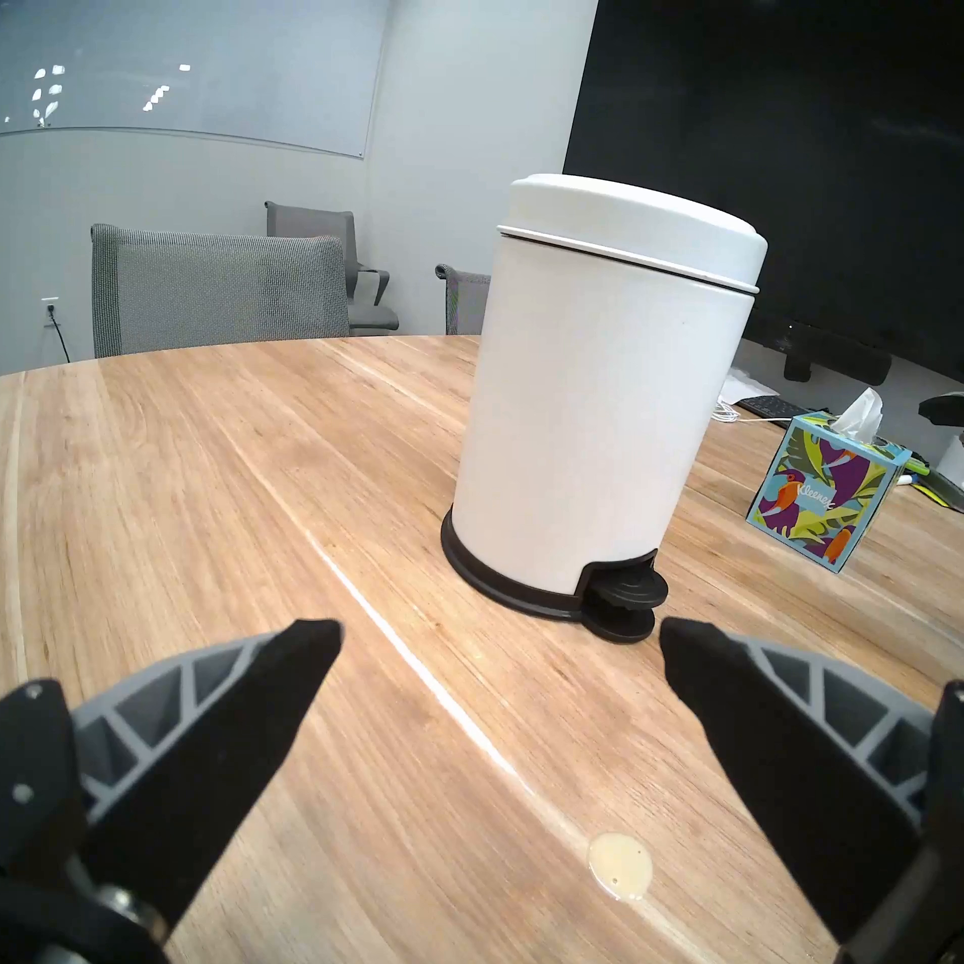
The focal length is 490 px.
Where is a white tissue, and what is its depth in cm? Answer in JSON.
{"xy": [862, 415], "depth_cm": 45.4}
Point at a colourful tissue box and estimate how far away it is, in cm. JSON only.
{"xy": [824, 483], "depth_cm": 47.4}
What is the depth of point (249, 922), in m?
0.155
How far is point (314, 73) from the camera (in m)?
1.918
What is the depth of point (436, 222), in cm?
202.6
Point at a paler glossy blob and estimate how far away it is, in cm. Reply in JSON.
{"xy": [619, 863], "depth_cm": 20.6}
